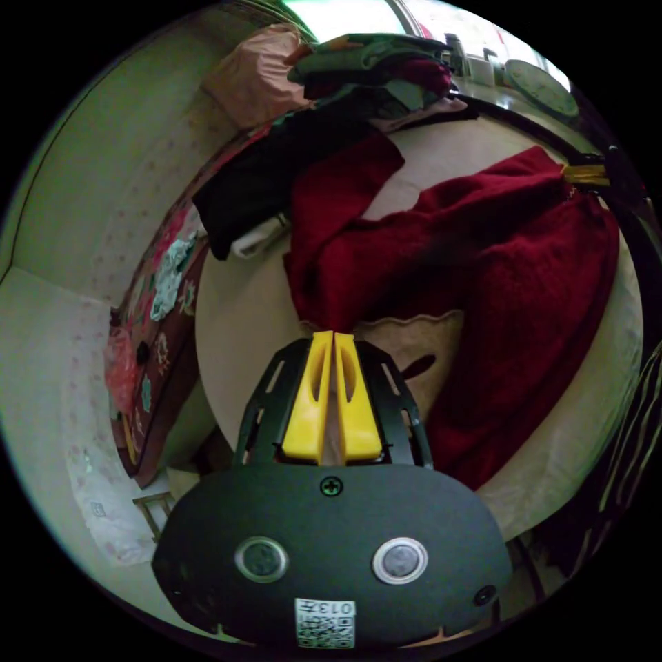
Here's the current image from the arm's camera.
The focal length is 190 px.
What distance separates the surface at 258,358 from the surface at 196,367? It comes to 54.0 centimeters.
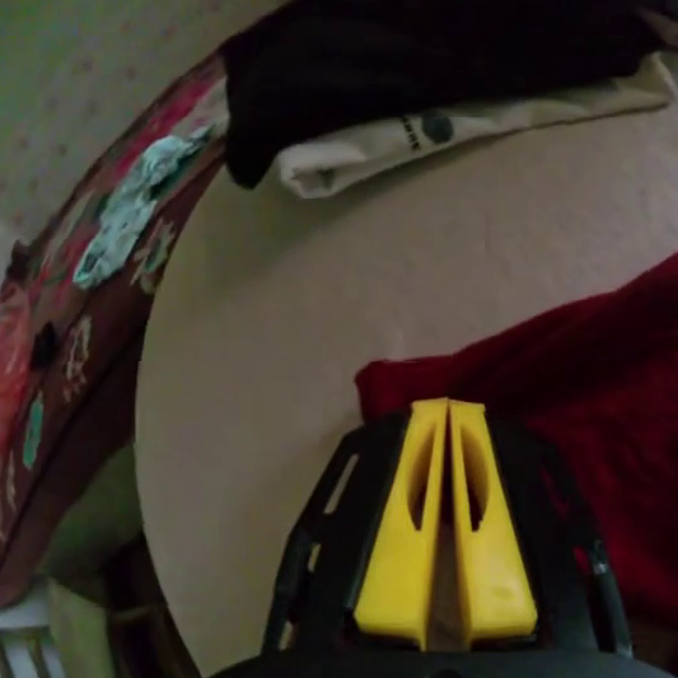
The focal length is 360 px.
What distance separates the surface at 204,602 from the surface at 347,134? It comes to 32.7 centimeters.
